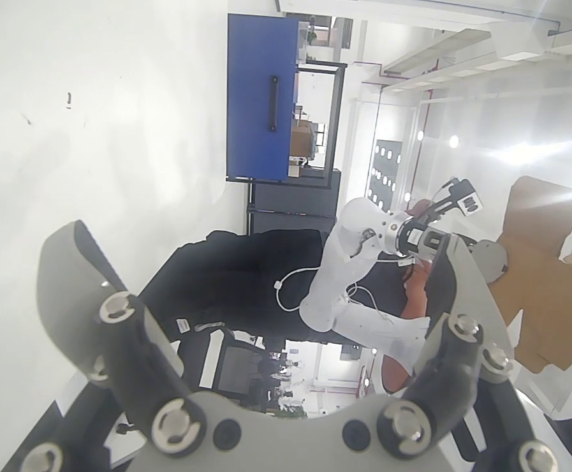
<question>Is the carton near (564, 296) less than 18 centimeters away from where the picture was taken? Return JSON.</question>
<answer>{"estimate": false}</answer>
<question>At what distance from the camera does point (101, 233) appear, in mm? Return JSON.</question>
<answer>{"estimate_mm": 272}</answer>
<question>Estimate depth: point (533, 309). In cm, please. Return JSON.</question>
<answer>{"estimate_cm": 36.8}</answer>
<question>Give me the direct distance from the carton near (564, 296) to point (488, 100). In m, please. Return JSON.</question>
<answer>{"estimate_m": 6.971}</answer>
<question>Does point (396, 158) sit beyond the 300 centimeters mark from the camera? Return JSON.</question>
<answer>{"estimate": true}</answer>
